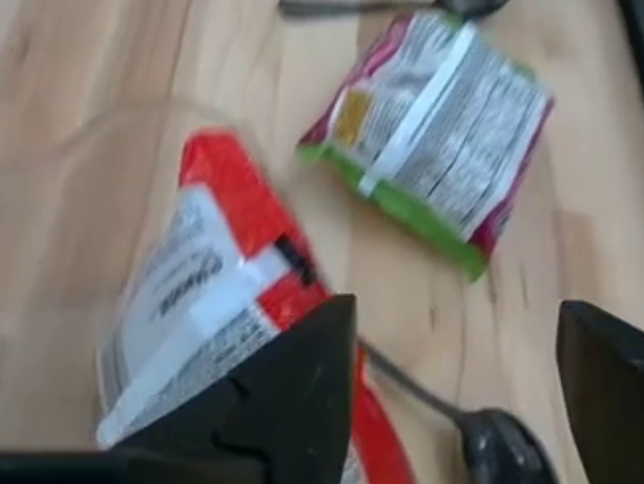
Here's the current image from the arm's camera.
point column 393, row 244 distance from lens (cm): 33
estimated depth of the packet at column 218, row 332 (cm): 16
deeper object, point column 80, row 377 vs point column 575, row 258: point column 575, row 258
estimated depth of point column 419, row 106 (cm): 32
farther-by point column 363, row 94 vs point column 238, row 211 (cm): 15
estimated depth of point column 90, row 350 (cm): 26
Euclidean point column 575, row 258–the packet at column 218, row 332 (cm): 26
